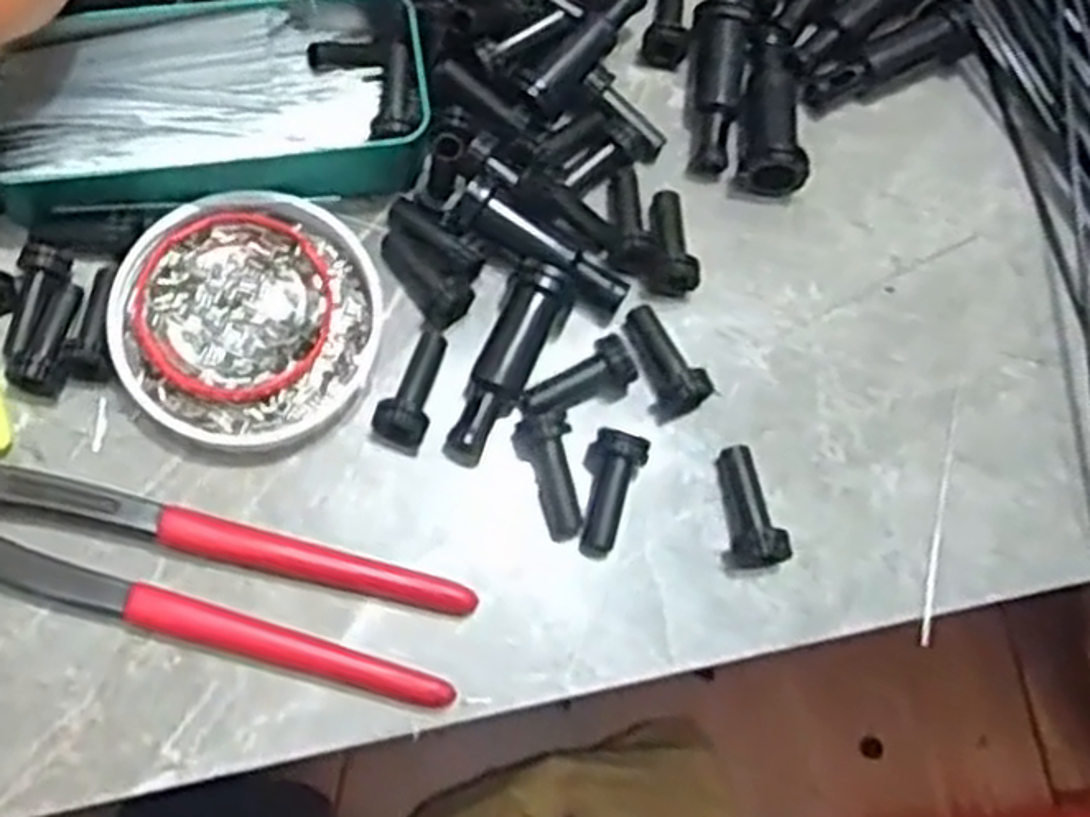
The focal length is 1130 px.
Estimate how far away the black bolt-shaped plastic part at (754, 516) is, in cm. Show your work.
Edge pixels: (745, 445), (758, 571)
True size: about 4.1 cm
Apparent size = sqrt((758 - 745)^2 + (571 - 445)^2) = 127 px
Depth = focal length * true size / apparent size = 1130 * 4.1 / 127 = 36.5 cm
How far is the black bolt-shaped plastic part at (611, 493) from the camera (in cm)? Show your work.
Edge pixels: (629, 433), (583, 555)
True size: about 4.2 cm
Apparent size = sqrt((629 - 583)^2 + (555 - 433)^2) = 130 px
Depth = focal length * true size / apparent size = 1130 * 4.2 / 130 = 36.5 cm
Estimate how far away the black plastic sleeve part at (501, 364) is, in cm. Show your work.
Edge pixels: (552, 267), (466, 467)
True size: about 7.3 cm
Apparent size = sqrt((552 - 466)^2 + (467 - 267)^2) = 218 px
Depth = focal length * true size / apparent size = 1130 * 7.3 / 218 = 37.8 cm
